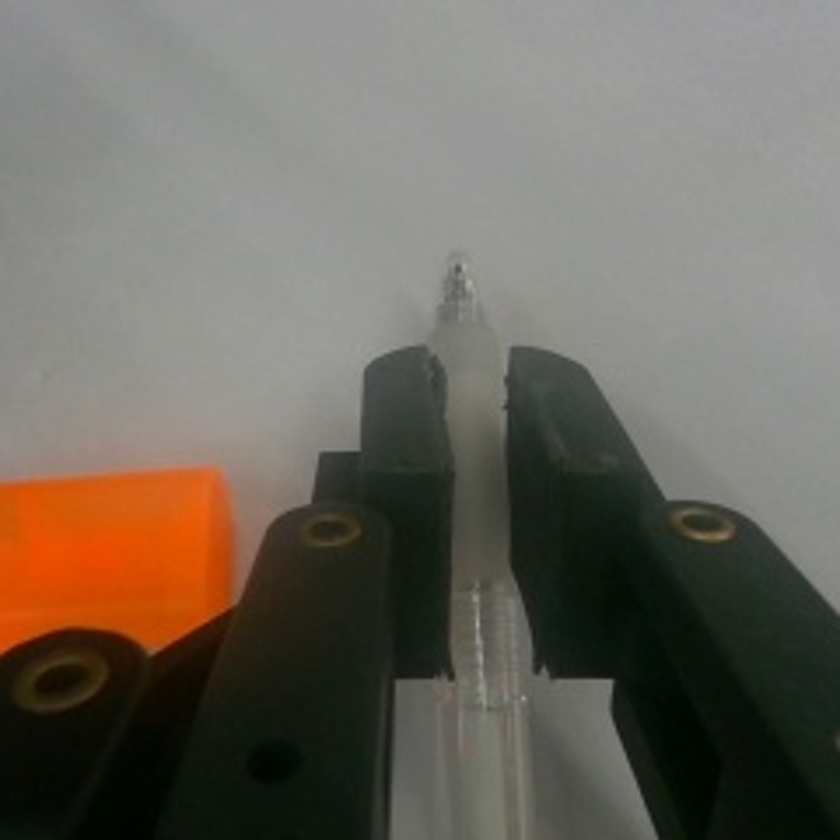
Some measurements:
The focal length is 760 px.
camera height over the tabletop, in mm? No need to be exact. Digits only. 112
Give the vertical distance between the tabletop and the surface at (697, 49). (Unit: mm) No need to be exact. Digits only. 0
